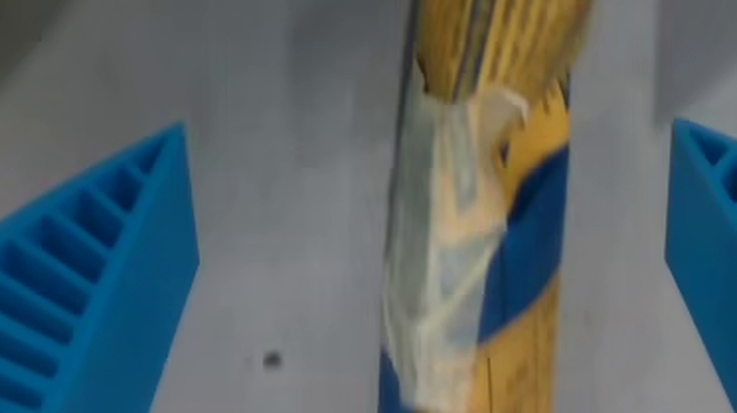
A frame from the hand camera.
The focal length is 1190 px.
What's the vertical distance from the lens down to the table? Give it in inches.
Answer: 7.9 inches.
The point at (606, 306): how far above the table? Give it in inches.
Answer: 0.0 inches.
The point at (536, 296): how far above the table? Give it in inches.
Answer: 1.0 inches.
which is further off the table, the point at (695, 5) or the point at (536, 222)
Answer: The point at (536, 222).
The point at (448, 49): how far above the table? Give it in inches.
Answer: 1.2 inches.
